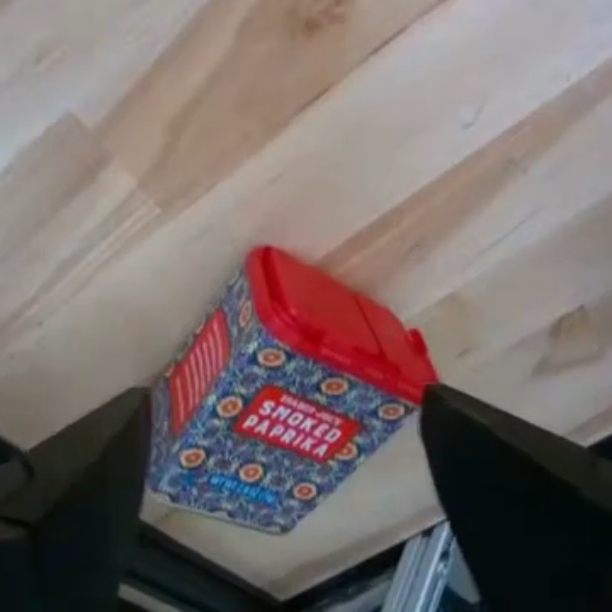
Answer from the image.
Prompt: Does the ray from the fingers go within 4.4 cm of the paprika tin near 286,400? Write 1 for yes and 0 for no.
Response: 1

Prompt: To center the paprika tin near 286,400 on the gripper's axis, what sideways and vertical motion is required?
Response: right by 0.4 cm, then down by 2.5 cm

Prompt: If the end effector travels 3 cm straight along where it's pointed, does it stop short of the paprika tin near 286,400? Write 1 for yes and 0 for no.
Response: 1

